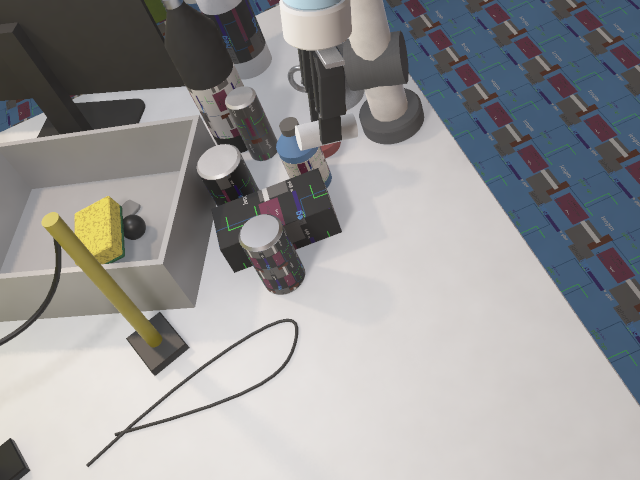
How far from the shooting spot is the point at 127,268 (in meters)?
1.162

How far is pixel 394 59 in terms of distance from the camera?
1.206 meters

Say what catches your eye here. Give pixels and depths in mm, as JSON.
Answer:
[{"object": "monitor", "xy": [81, 59], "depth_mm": 1386}, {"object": "sponge", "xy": [102, 230], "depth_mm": 1284}]

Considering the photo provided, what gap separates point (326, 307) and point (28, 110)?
2.109 metres

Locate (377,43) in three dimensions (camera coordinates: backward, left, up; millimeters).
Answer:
(-1193, -86, 294)

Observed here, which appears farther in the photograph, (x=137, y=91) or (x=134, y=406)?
(x=137, y=91)

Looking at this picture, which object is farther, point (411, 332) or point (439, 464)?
point (411, 332)

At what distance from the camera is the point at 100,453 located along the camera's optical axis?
1.121 meters

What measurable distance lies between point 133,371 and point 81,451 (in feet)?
0.440

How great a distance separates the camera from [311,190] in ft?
4.028

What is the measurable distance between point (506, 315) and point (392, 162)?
0.346 metres

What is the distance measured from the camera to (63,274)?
1.191 m

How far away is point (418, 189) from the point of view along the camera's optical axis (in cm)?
125.6

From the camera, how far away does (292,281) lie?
1.183 metres

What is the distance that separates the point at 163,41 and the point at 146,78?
100mm

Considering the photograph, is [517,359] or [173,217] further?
[173,217]

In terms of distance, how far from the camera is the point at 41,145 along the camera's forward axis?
1.403m

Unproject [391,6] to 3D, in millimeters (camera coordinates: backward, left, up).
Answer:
(-2687, -241, 786)
